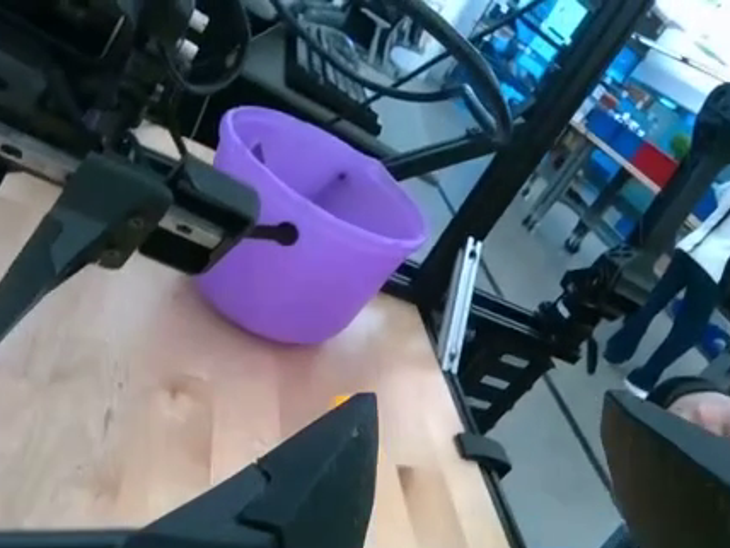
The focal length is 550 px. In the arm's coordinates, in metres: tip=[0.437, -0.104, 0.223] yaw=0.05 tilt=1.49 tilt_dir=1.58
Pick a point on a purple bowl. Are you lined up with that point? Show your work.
Purple bowl: pixel (312, 222)
Spot straight below the gripper: below the image
Offset right in the image: about -0.060 m
Offset up in the image: about 0.266 m
Image right, in the arm's axes = (cos(yaw), sin(yaw)) = (cos(0.05), sin(0.05)) = (0.999, 0.050)
Image up, in the arm's axes = (-sin(yaw), cos(yaw)) = (-0.050, 0.999)
Move = offset right * image right + offset up * image up = -0.060 * (0.999, 0.050) + 0.266 * (-0.050, 0.999) = (-0.073, 0.263) m
Goal = tip + move = (0.437, -0.104) + (-0.073, 0.263) = (0.364, 0.159) m
Distance to move = sqrt((-0.073)^2 + 0.263^2) = 0.273 m
Lined up (within 0.02 m)? 0.273 >= 0.02, so no
